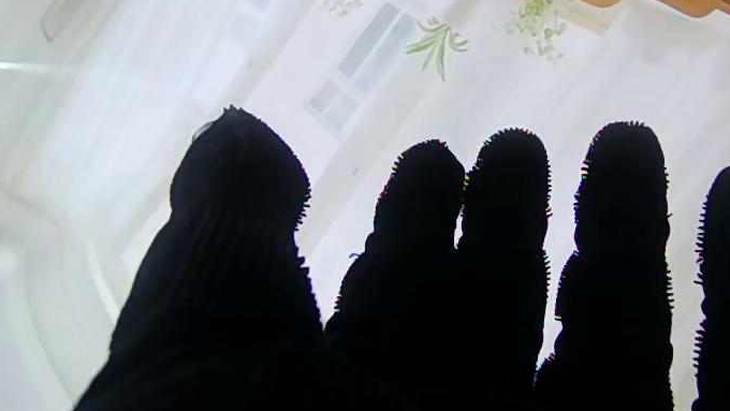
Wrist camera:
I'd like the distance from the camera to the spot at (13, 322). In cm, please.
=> approx. 96.2 cm
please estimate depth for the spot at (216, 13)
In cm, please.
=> approx. 82.3 cm
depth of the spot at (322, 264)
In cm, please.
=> approx. 60.3 cm
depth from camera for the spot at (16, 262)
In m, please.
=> approx. 1.007 m
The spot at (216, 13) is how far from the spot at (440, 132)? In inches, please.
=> approx. 17.0 in
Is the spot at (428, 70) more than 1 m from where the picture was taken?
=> no
